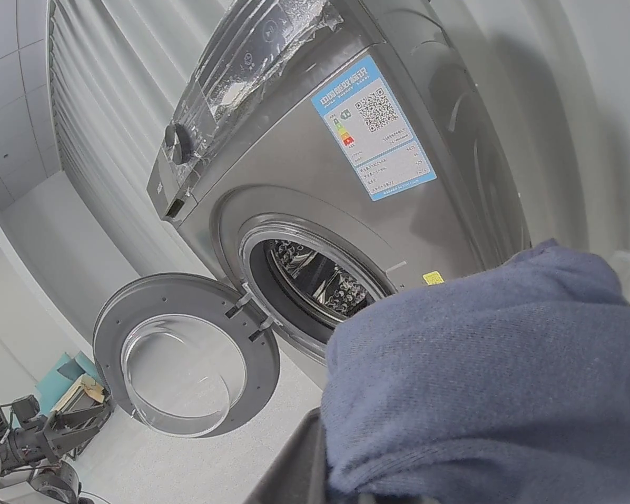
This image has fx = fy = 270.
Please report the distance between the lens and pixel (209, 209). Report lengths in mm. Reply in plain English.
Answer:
Depth: 445 mm.
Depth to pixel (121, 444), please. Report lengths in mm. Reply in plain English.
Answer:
Somewhere near 1441 mm.
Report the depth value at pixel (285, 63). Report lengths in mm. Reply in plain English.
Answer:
Looks like 206 mm.
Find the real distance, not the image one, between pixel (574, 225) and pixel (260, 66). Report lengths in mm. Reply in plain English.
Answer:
Best guess: 842 mm.
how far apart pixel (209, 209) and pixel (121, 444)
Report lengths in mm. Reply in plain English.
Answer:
roughly 2126 mm
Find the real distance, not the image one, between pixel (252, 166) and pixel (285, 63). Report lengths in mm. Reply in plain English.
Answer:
roughly 136 mm
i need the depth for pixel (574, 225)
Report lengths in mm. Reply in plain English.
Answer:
I'd say 563 mm.
